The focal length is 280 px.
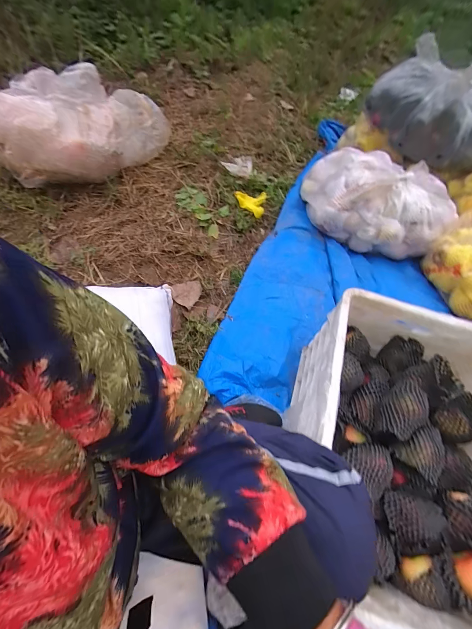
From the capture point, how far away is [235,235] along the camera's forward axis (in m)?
1.045

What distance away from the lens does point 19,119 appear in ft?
2.563

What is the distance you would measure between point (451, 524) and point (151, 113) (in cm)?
144.6

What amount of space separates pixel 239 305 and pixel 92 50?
1.808 meters

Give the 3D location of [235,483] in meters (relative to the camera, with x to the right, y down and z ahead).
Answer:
(0.000, 0.143, 0.235)

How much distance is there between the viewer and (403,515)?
1.457 feet

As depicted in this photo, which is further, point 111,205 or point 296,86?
point 296,86

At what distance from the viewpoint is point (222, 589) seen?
437 millimetres

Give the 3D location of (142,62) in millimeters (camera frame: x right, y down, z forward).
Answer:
(-549, -1482, 1630)

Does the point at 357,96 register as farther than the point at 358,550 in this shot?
Yes

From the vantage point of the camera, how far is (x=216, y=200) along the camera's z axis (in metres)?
1.109

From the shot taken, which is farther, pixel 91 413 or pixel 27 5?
pixel 27 5

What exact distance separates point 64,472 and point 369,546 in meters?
0.252

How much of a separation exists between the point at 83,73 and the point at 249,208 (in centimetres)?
87.4

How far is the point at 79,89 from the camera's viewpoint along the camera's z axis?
1.114 m

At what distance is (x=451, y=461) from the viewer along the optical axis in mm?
515

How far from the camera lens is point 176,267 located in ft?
2.993

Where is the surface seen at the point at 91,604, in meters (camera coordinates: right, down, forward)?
(-0.095, 0.190, 0.182)

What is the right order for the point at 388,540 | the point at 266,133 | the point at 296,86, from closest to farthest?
the point at 388,540 < the point at 266,133 < the point at 296,86

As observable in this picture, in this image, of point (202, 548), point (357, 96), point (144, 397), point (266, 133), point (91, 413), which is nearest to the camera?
point (91, 413)

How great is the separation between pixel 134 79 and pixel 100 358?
1.871m

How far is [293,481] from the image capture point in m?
0.279

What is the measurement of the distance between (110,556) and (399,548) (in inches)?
18.72
